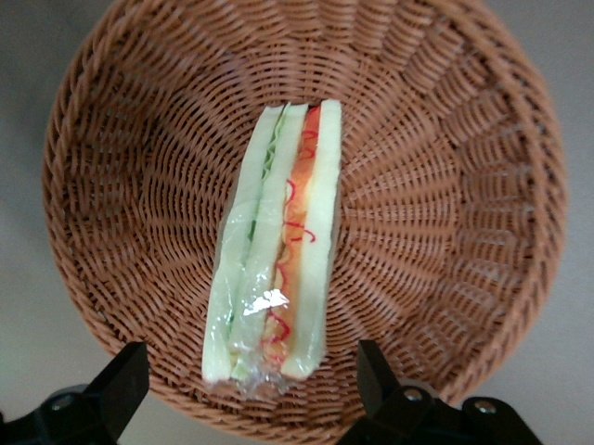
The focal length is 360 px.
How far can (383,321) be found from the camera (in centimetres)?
25.6

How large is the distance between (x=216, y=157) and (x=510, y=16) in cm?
20.2

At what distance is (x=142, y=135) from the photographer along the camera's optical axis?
0.244 meters

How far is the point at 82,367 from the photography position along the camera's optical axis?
314 millimetres

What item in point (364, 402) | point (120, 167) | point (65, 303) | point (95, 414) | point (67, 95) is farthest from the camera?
point (65, 303)

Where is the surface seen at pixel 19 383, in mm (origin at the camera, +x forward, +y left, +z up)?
(325, 254, -141)

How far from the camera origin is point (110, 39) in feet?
0.625

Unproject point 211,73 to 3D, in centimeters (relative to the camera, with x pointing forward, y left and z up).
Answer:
(23.2, 5.7, 9.9)

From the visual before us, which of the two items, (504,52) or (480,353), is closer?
(504,52)

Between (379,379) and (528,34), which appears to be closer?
(379,379)

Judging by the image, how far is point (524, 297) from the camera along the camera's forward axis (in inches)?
7.72

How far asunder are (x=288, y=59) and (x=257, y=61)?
0.064 ft

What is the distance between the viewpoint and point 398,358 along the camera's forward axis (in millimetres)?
245

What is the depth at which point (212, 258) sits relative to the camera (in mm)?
257

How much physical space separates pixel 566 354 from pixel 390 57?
0.806 ft

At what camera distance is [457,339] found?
0.736 feet

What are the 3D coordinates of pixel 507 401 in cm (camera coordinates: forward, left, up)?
(27.6, -16.0, -13.5)

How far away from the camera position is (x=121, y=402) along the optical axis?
0.123 meters

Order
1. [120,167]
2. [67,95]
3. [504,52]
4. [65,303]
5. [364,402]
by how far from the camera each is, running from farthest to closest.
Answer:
[65,303] → [120,167] → [67,95] → [504,52] → [364,402]

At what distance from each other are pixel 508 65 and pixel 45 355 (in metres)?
0.403

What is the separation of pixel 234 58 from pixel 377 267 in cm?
16.6

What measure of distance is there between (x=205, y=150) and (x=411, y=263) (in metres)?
0.160
